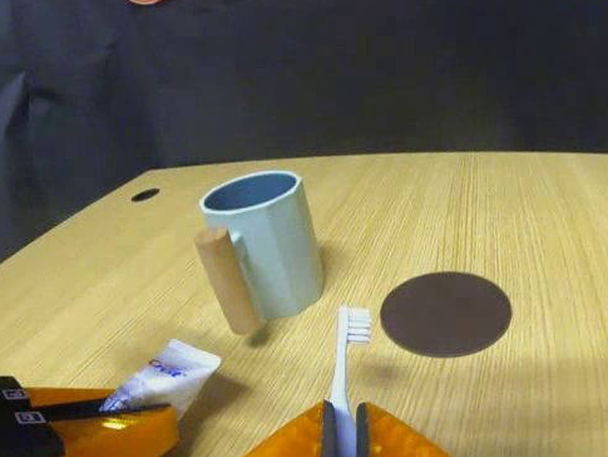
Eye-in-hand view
Comparing how far point (208, 349) and point (548, 102) are from the camera, the farther is point (548, 102).
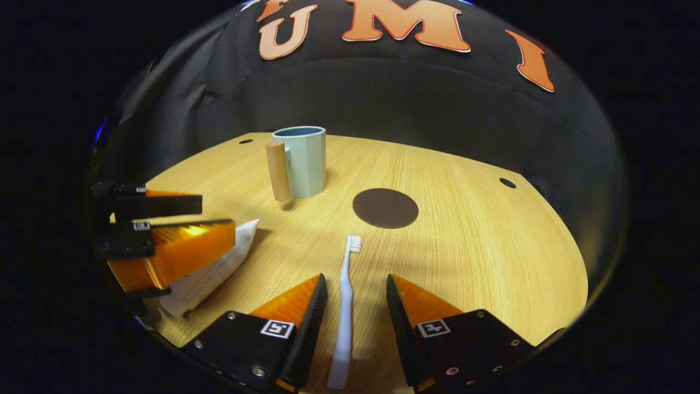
Comparing how far point (451, 226) and the toothpaste tube at (207, 271) are from the camera, the farther is point (451, 226).
